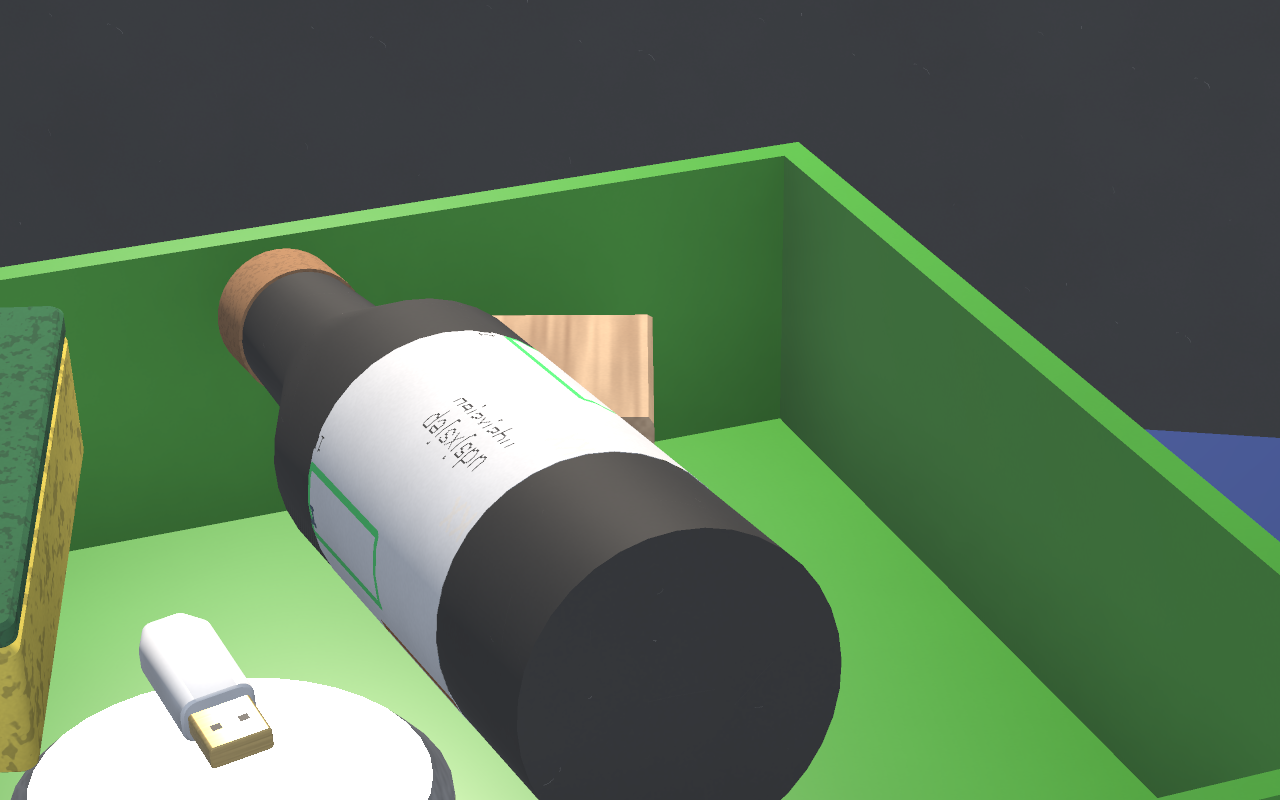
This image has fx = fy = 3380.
Camera-to-bottle at [535, 547] range?
A: 1.706 meters B: 0.574 meters C: 1.187 meters D: 0.825 meters
B
Camera-to-plug at [203, 689] range?
A: 1.010 meters B: 0.653 meters
B
Camera-to-point at [54, 642] range?
A: 0.676 meters B: 0.369 meters
A
Camera-to-point at [494, 731] range?
A: 0.576 meters B: 1.090 meters
A
Camera-to-point at [952, 561] range?
A: 0.521 meters B: 0.349 meters C: 0.776 meters
C
Camera-to-point at [416, 126] range?
A: 2.053 meters B: 1.115 meters
B
